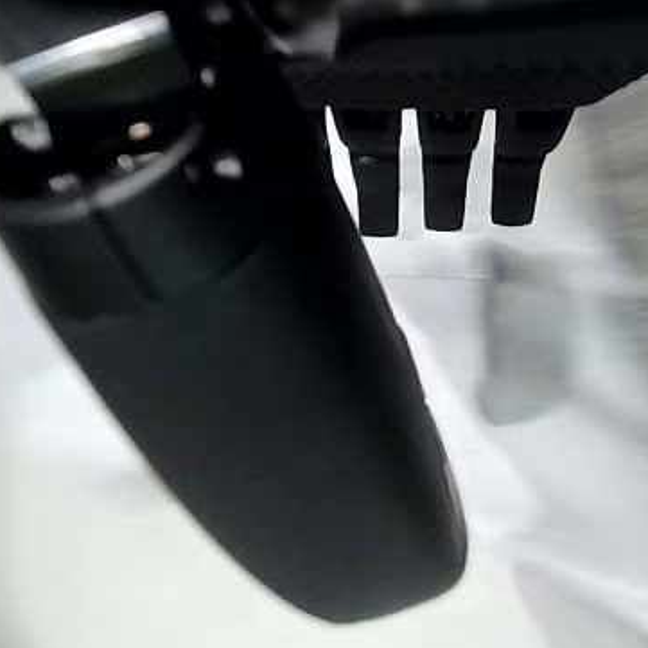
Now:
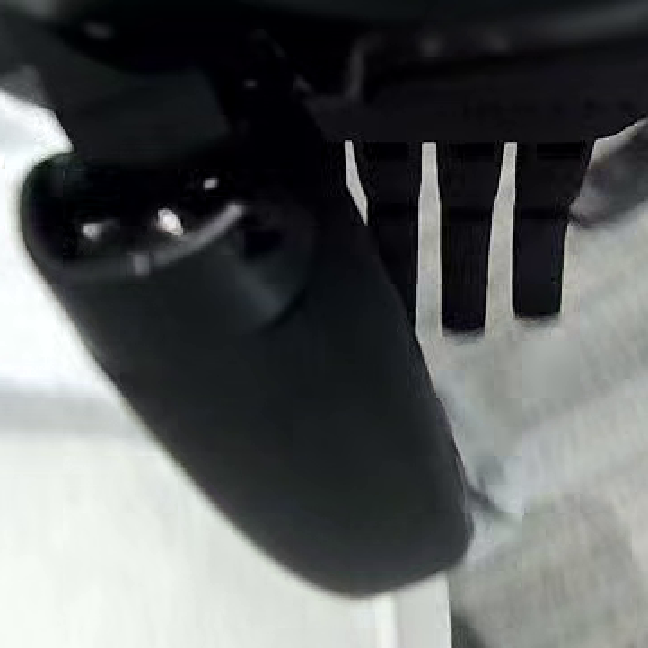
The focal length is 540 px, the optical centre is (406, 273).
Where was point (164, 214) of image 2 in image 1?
moved
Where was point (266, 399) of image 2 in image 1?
on the gripper
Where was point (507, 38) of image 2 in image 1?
on the gripper
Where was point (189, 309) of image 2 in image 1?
on the gripper
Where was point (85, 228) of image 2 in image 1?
on the gripper
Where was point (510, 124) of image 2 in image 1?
on the gripper
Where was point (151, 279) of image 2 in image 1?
on the gripper
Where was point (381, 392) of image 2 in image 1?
on the gripper
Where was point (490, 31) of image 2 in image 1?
on the gripper
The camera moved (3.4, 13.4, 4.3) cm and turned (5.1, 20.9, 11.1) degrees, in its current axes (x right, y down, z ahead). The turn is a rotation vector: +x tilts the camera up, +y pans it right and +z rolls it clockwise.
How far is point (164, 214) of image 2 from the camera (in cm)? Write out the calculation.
In image 1: it moved, so can't triangulate
Depth ≈ 6.2 cm
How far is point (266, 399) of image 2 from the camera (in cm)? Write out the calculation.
In image 1: it moves with the camera, so can't triangulate
Depth ≈ 7.6 cm
